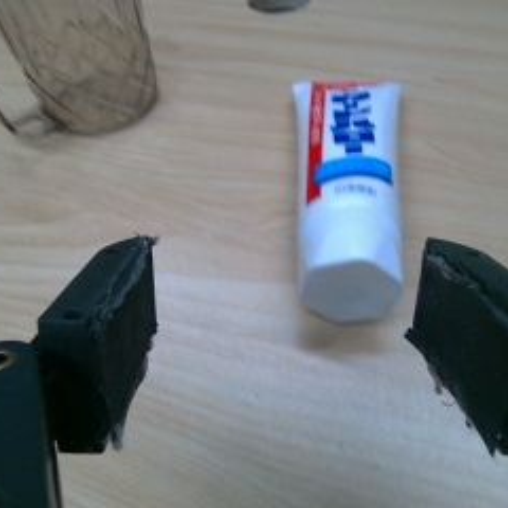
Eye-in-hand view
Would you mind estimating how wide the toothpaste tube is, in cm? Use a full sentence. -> The real-world width of the toothpaste tube is close to 3.7 cm.
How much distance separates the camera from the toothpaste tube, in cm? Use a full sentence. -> The camera depth at the toothpaste tube is 16.9 cm.
